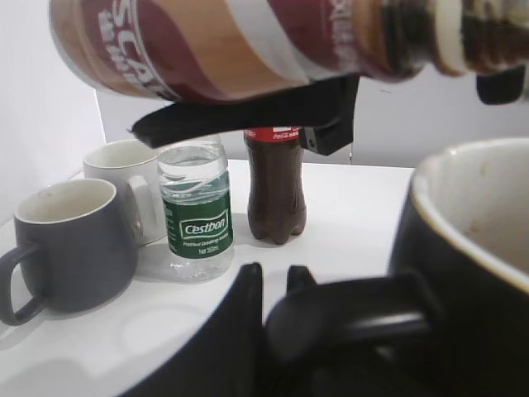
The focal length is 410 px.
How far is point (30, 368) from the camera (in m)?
0.28
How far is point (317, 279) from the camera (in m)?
0.36
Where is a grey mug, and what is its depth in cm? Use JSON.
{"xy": [66, 248], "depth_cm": 30.9}
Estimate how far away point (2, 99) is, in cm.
46.7
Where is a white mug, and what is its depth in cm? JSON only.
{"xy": [124, 183], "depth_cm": 38.7}
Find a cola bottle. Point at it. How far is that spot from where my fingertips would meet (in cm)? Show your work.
Where the fingertips would meet: pixel (272, 291), depth: about 12.0 cm
Cola bottle: pixel (275, 186), depth: about 39.6 cm
Ahead = object depth - fingertip depth = 39.6 - 12.0 = 27.6 cm
Right of the fingertips: about 0.8 cm
Down from the fingertips: about -2.9 cm
Distance = sqrt(ahead^2 + right^2 + down^2) = sqrt(27.6^2 + 0.8^2 + (-2.9)^2) = 27.8 cm
